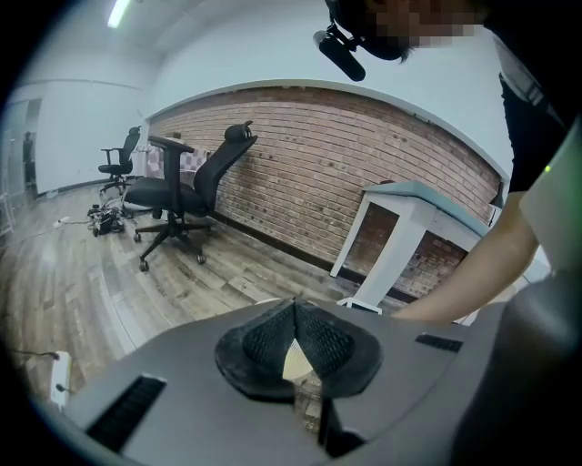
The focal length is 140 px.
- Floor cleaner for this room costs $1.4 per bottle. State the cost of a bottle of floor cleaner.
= A bottle of floor cleaner costs $1.4.
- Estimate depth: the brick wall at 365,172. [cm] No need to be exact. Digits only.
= 88
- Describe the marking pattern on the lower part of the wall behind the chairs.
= Rows of reddish-brown bricks
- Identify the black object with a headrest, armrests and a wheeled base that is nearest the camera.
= It is a black office chair.
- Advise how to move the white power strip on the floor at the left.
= Unplug it first, then lift it by its casing
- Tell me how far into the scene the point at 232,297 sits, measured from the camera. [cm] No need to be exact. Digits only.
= 70
